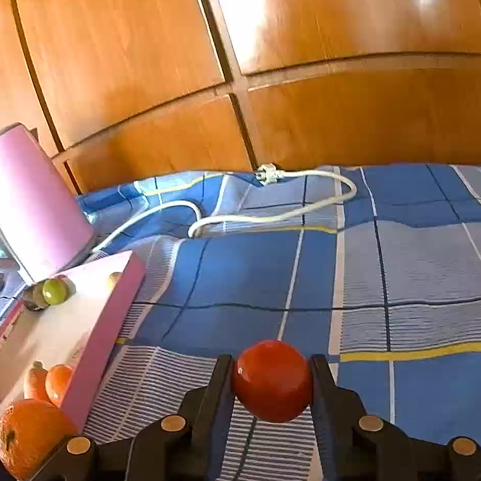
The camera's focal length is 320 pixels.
Would the pink kettle need a longer hook than the red tomato seen at [270, 375] to pull it in to the camera? Answer: yes
To find the red tomato seen at [270, 375] in the image after spotting the pink kettle, should I look left or right? Answer: right
Which direction, right or left in the image, do you nudge the red tomato seen at [270, 375] to move it nearer the green fruit seen at [56, 292]? Answer: left
Sweeping upward from the bottom border of the picture, would the red tomato seen at [270, 375] be reached after the pink kettle? Answer: no
Would it be accurate to say the red tomato seen at [270, 375] is farther from the camera than the green fruit seen at [56, 292]? Answer: no
Which is nearer to bumping into the top border of the picture: the pink kettle or the red tomato seen at [270, 375]? Answer: the pink kettle
